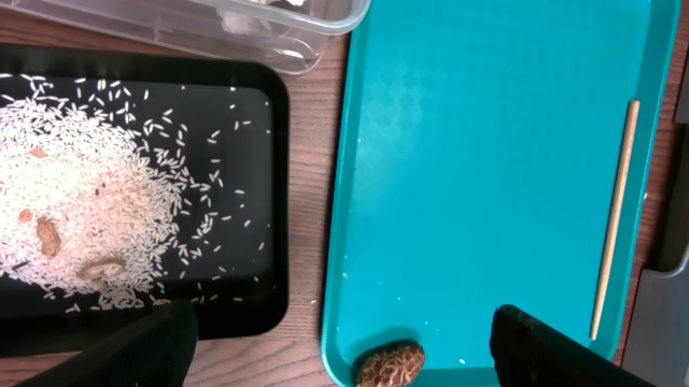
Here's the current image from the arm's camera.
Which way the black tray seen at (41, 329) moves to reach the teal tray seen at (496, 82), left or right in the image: right.
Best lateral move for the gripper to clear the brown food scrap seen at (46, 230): right.
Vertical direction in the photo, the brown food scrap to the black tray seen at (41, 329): down.
